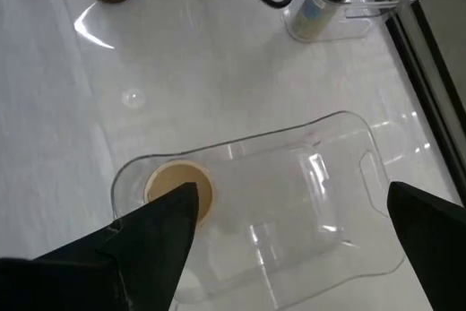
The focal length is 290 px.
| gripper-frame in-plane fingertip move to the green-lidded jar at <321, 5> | right 5.0 cm, up 9.6 cm |
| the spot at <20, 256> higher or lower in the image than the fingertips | lower |
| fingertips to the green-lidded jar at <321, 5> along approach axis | 30.4 cm |
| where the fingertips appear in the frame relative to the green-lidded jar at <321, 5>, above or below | below |
